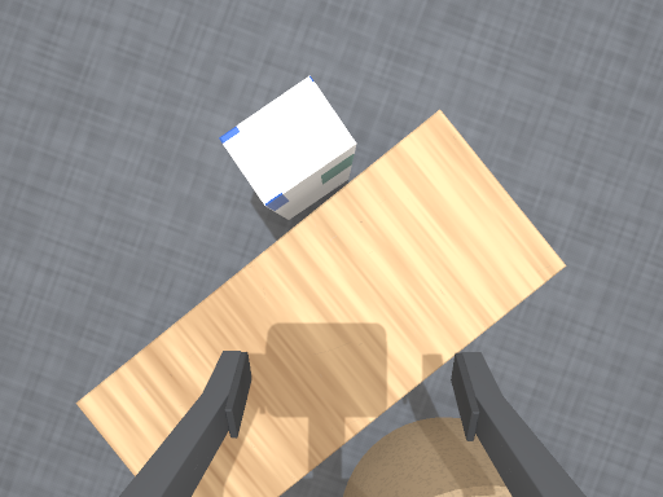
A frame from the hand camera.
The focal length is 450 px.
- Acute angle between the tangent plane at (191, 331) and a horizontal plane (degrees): 0 degrees
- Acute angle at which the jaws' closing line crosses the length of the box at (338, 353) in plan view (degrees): 39 degrees
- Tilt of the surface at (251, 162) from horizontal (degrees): 0 degrees
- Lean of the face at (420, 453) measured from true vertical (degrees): 1 degree
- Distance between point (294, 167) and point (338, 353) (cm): 9cm
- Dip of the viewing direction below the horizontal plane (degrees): 90 degrees
